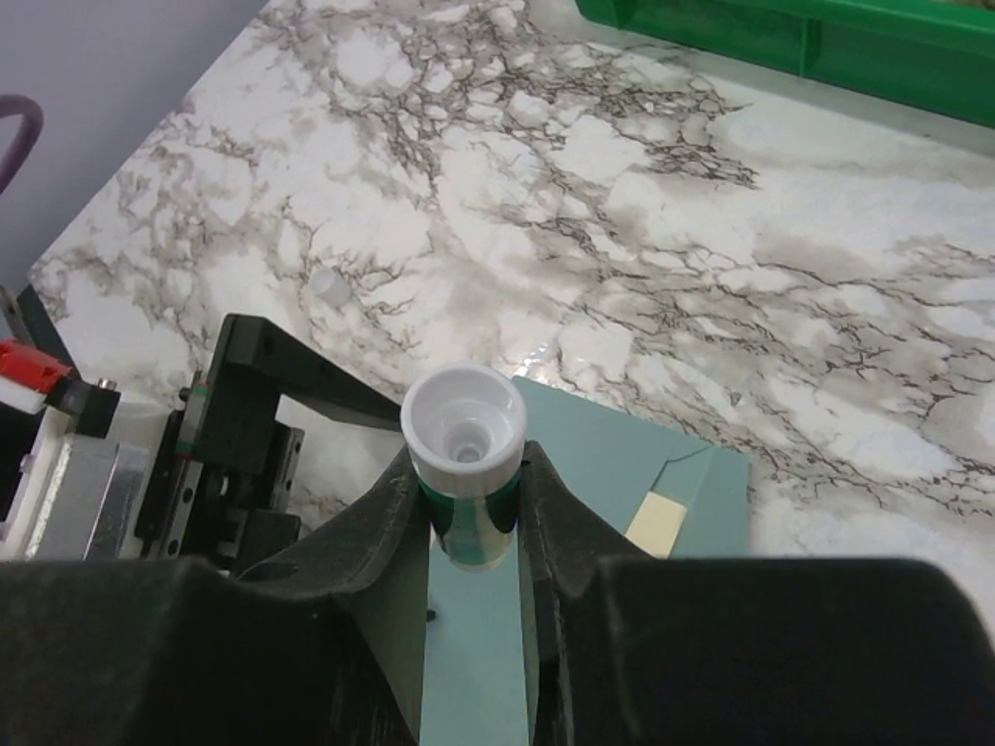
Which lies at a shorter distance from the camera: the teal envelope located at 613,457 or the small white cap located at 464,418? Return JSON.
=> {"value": "small white cap"}
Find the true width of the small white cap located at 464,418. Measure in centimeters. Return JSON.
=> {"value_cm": 1.9}
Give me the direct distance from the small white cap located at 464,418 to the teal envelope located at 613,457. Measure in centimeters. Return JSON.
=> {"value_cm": 20.6}
